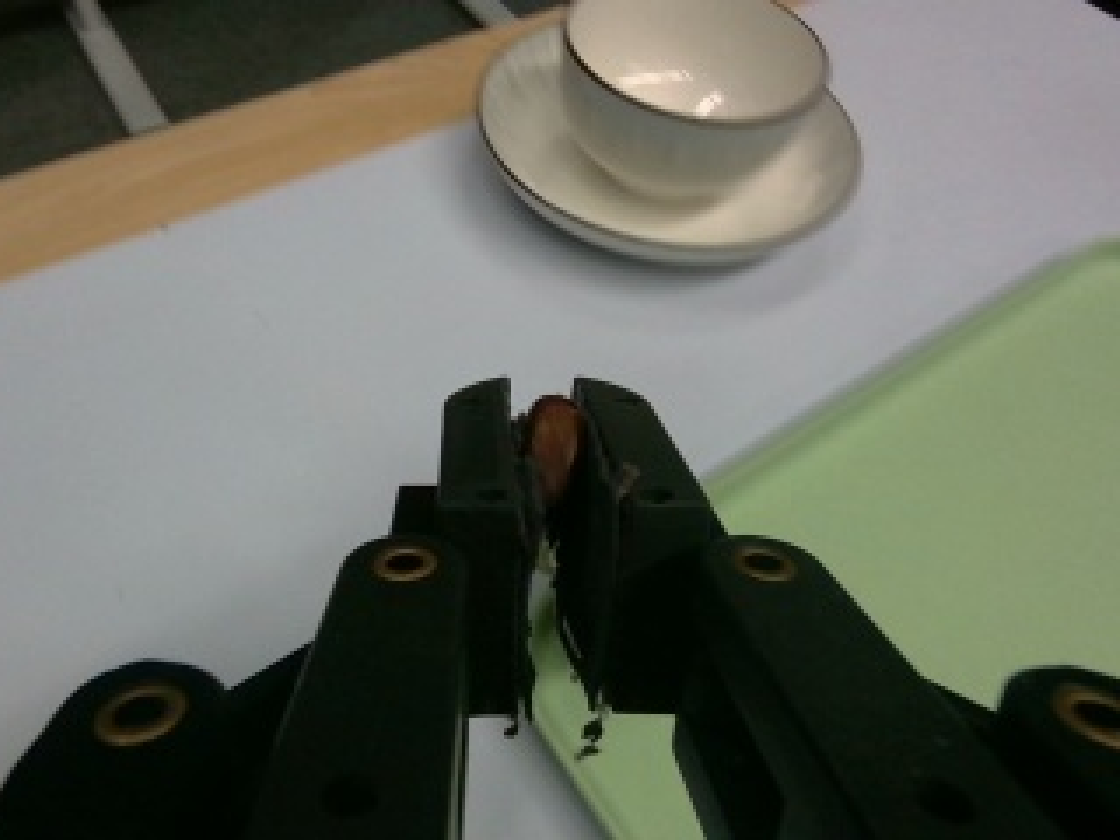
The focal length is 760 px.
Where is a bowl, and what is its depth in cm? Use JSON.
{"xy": [694, 75], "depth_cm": 36.6}
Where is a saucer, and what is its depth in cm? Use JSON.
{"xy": [722, 236], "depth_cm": 34.6}
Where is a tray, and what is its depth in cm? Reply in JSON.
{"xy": [992, 484], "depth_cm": 28.9}
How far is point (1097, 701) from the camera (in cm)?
5.7
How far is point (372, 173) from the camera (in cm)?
37.2
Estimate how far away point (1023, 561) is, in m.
0.272
